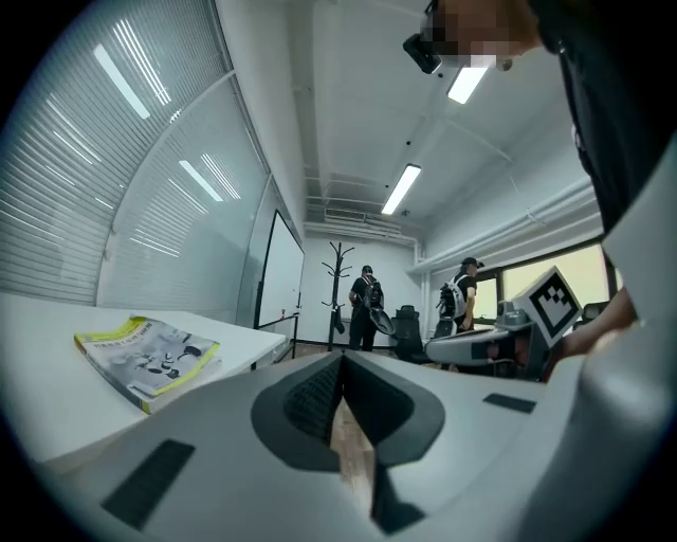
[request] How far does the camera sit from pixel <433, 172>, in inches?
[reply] 88.1 inches.
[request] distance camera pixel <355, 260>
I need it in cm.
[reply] 382.2 centimeters.
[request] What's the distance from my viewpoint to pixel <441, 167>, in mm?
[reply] 2102 millimeters.
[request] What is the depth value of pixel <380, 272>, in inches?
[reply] 149.4 inches.
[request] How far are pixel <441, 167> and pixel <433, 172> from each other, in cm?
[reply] 16.4 centimeters.
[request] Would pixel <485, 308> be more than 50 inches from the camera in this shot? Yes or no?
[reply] Yes.
